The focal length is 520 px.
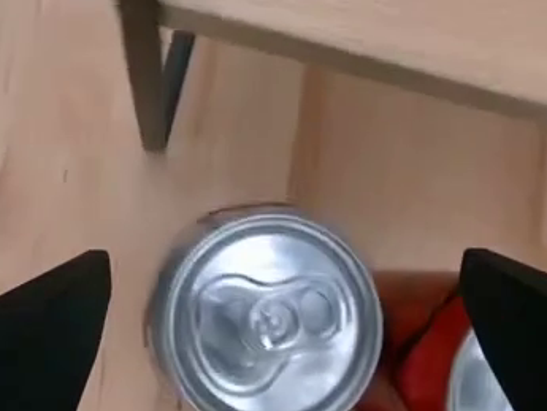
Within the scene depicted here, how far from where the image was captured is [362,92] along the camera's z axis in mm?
271

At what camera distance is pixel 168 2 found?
0.367 feet

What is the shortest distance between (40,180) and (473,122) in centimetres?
22.5

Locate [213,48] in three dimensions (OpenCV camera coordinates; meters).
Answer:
(-0.031, -0.081, 0.260)

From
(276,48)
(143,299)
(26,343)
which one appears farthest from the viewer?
(143,299)

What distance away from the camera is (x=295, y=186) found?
25.9 cm

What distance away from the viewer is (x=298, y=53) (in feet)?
0.407

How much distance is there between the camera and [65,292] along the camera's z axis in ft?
0.273

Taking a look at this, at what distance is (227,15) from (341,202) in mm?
161

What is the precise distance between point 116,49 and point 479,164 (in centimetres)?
19.9

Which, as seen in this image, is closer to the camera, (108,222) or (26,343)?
(26,343)

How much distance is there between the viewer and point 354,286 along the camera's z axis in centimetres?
13.1

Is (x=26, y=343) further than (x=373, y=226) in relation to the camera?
No

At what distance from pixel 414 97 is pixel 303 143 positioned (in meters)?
0.067

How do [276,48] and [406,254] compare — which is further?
[406,254]

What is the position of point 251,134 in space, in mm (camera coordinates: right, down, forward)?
(-12, -36, 258)

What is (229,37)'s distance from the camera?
121 millimetres

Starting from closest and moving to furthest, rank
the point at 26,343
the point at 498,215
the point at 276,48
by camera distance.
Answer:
the point at 26,343 → the point at 276,48 → the point at 498,215

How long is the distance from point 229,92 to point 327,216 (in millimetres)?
80

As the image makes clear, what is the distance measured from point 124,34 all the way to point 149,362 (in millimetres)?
163

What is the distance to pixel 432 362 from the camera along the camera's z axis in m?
0.143

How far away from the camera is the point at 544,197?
0.929 feet

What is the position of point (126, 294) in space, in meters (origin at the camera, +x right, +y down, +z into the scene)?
(-0.069, 0.042, 0.239)
